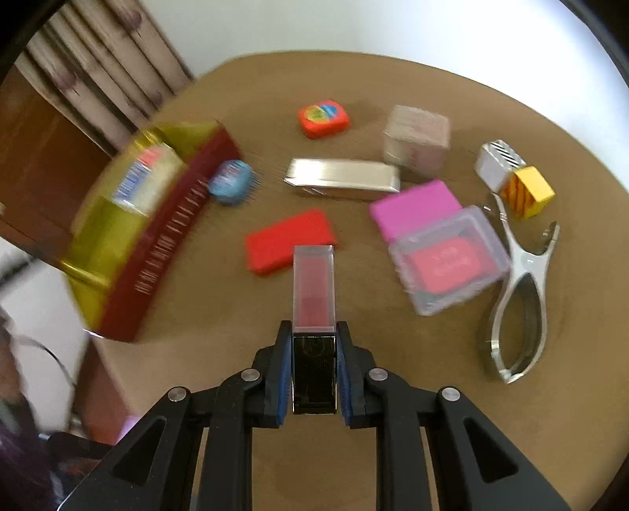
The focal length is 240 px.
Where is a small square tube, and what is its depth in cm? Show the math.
Pixel: (313, 311)
Opposite edges: (314, 245), (314, 332)
Size in pixels = 332 − 245 = 87 px
Real size ≈ 4.1 cm
Distance = focal length × real size ÷ size in pixels = 240 × 4.1 ÷ 87 = 11.3 cm
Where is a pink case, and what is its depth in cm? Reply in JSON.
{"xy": [413, 204], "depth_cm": 15.3}
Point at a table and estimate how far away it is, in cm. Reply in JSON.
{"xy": [275, 452], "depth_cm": 12.7}
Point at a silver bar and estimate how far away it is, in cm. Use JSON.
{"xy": [342, 177], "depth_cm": 17.6}
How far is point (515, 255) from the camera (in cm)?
12.5
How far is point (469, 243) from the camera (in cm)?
13.0
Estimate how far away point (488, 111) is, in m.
0.18
